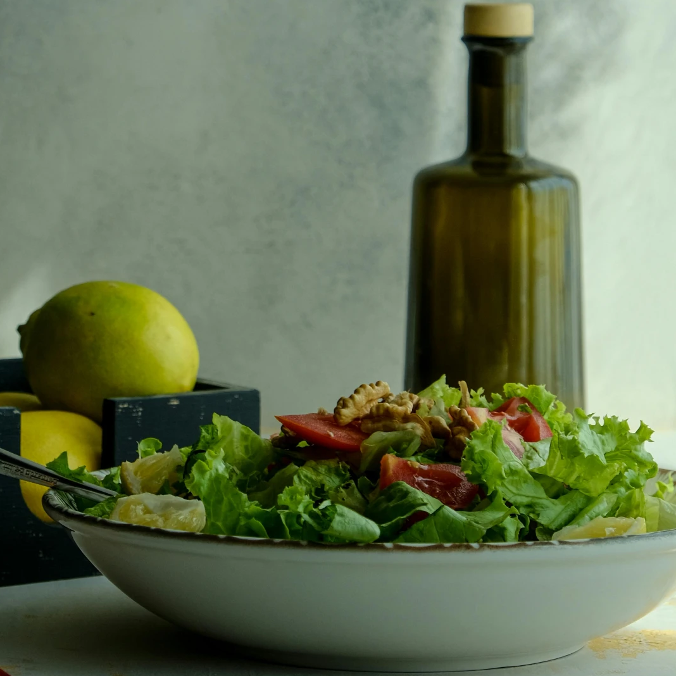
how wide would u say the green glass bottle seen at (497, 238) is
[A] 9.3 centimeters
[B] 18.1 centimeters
A
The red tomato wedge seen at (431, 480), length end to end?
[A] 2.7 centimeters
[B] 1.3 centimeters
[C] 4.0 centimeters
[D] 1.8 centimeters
C
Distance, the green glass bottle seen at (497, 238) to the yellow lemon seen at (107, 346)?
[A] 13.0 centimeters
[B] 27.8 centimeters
B
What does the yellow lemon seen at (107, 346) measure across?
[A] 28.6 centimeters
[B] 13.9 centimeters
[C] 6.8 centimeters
C
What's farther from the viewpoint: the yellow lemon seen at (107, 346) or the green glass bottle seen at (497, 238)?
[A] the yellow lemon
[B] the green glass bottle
B
